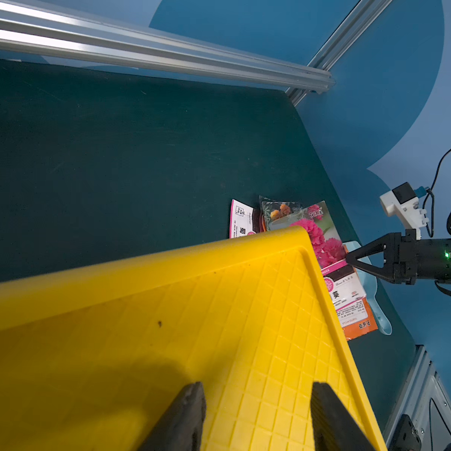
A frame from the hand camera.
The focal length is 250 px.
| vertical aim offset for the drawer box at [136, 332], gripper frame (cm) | up 2 |
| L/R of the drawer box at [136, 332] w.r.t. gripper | left |
